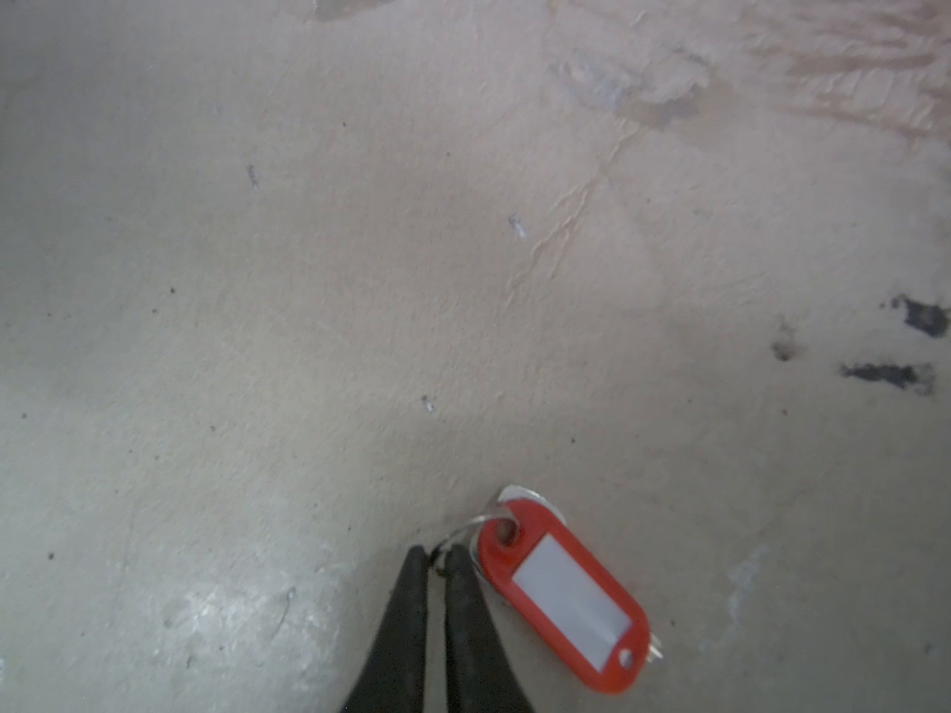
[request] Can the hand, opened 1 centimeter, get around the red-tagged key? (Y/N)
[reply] N
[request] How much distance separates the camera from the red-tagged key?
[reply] 9.6 centimeters
